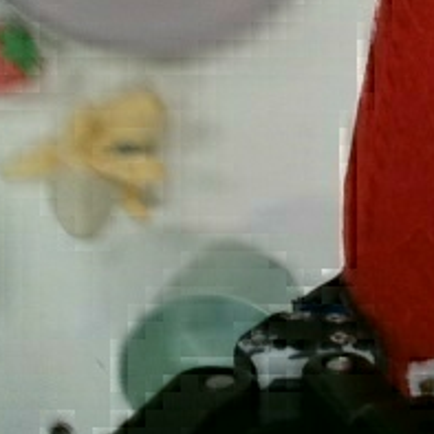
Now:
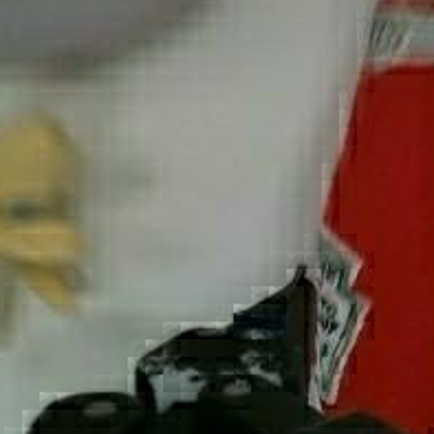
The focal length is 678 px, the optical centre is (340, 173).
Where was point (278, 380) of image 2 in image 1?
on the gripper
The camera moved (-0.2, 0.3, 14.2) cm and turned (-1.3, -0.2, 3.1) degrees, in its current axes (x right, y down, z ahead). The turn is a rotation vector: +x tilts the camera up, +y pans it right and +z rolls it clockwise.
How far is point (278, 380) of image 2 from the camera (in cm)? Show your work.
Match in image 1: it moves with the camera, so can't triangulate
Depth ~ 10.8 cm
